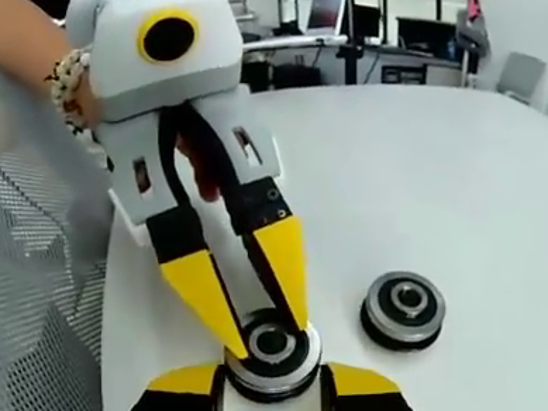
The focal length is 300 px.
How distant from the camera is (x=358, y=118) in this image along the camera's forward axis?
0.427 meters

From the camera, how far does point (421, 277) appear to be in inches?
5.56

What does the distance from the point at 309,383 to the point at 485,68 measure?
2675 millimetres

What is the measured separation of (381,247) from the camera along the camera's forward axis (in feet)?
0.627

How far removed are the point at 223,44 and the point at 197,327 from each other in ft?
0.454

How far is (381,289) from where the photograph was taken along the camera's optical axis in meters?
0.138

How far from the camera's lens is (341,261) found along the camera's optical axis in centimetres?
18.2

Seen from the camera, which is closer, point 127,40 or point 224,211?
point 127,40

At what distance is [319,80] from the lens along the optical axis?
7.560 feet

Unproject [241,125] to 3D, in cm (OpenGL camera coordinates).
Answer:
(-1.6, 3.9, -14.3)

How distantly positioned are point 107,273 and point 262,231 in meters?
0.123

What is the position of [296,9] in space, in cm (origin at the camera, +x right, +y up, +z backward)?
(40.3, 354.4, -451.3)

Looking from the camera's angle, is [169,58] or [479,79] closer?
[169,58]

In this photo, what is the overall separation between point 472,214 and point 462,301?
0.345 feet

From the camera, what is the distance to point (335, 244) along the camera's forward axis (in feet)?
0.641

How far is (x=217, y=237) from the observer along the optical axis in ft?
0.677

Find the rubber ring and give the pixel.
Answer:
(271,390)
